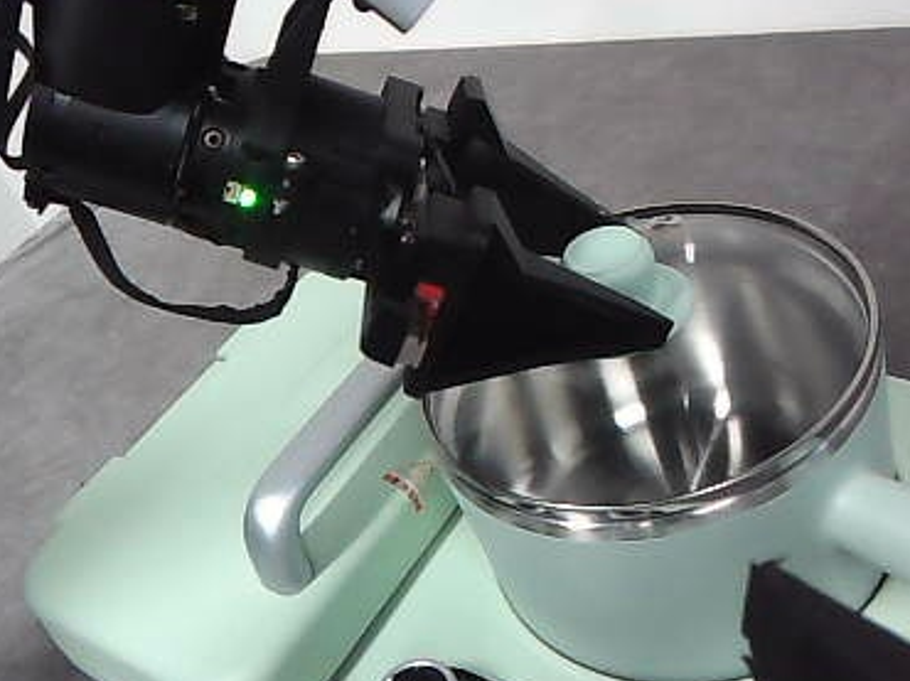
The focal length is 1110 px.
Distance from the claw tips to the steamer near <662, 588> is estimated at 25cm.
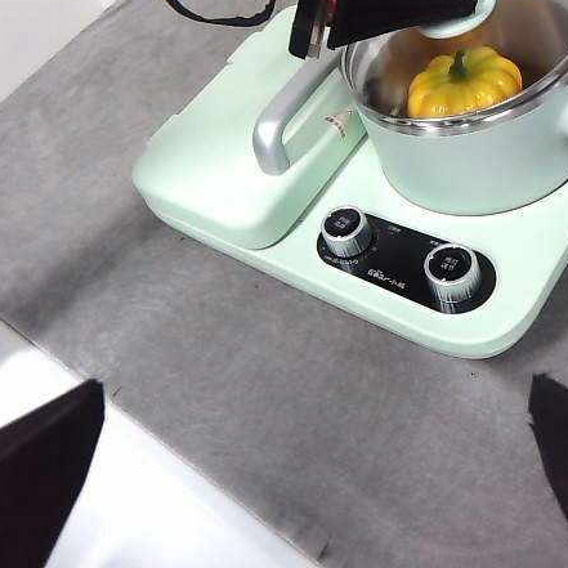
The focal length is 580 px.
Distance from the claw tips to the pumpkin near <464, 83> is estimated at 33cm.
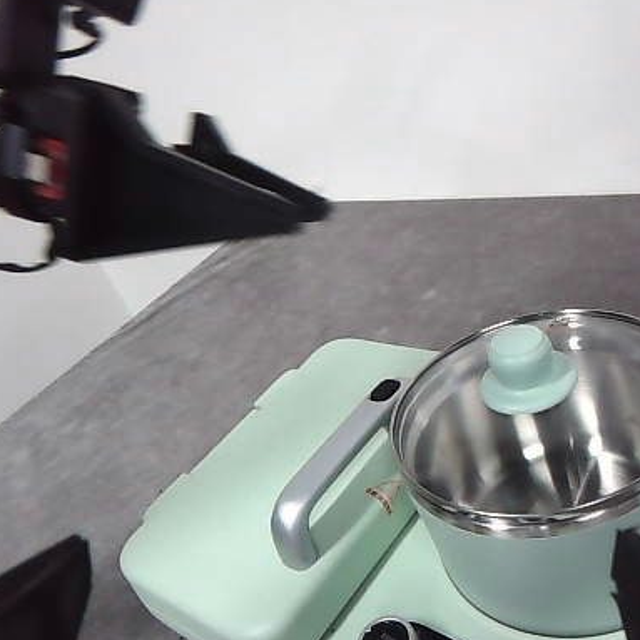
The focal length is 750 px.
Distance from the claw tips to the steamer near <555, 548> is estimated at 24cm.
